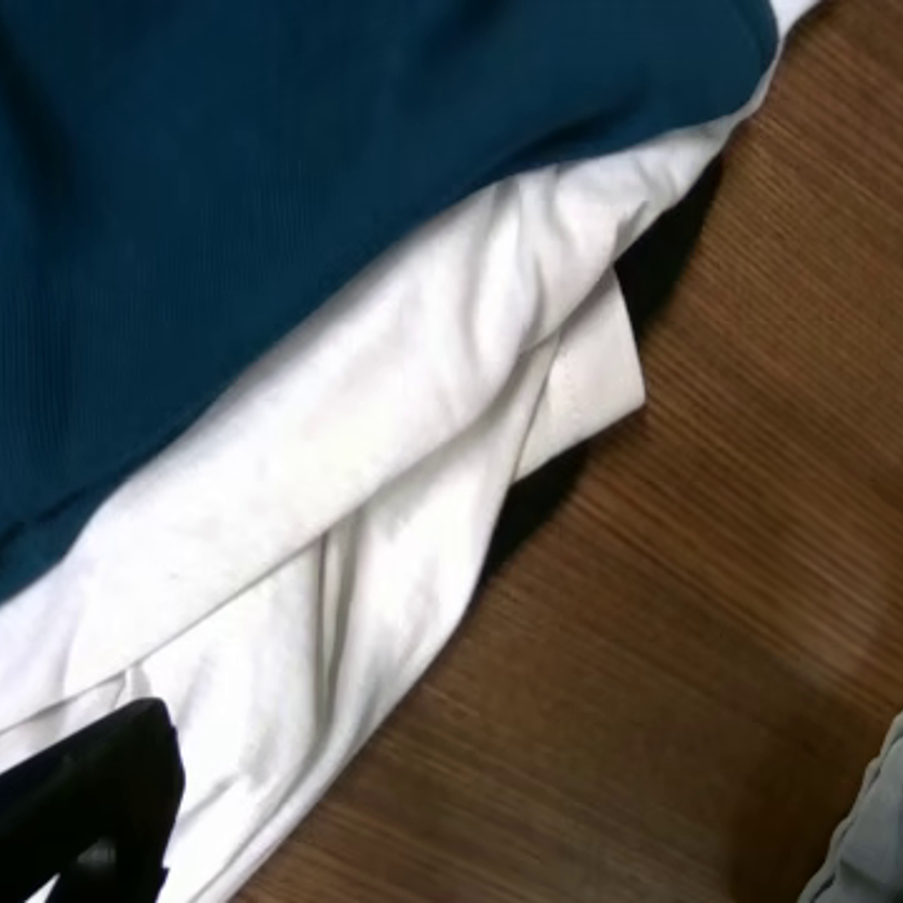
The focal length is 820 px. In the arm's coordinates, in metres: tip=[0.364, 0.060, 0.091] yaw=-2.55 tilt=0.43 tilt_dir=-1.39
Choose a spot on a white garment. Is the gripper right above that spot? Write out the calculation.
White garment: at (254, 590)
Where the gripper would land: (484, 577)
Error right in the image ≈ -0.048 m
Error up in the image ≈ 0.001 m
Image right, in the arm's axes = (cos(yaw), sin(yaw)) = (cos(-2.55), sin(-2.55)) = (-0.830, -0.558)
Image up, in the arm's axes = (-sin(yaw), cos(yaw)) = (0.558, -0.830)
Move = error right * image right + error up * image up = -0.048 * (-0.830, -0.558) + 0.001 * (0.558, -0.830) = (0.040, 0.026) m
Goal = tip + move = (0.364, 0.060) + (0.040, 0.026) = (0.404, 0.086) m
Distance to move = sqrt(0.040^2 + 0.026^2) = 0.048 m
Lined up (within 0.02 m)? 0.048 >= 0.02, so no
